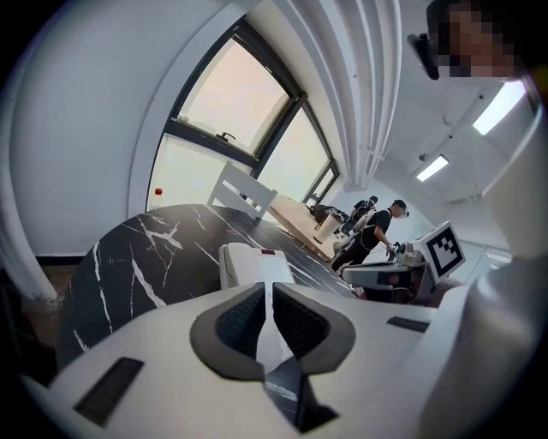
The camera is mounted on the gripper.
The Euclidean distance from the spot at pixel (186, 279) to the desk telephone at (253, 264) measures 13.1 centimetres.
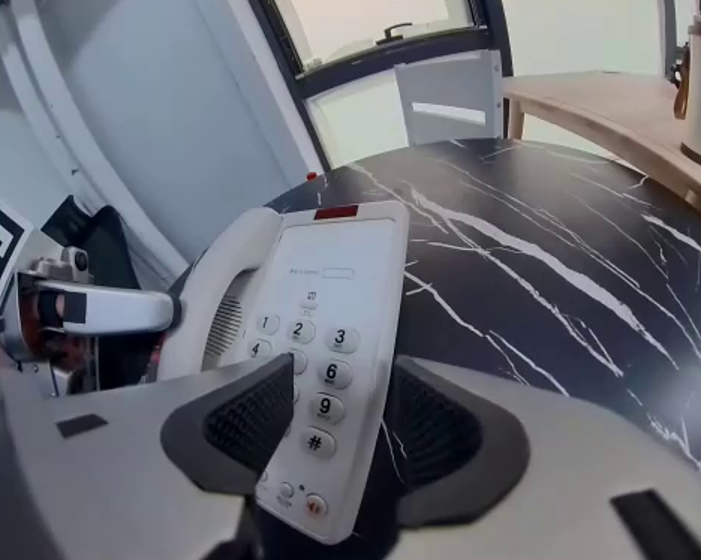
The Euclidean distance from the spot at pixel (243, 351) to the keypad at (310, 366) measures 5.4 centimetres.
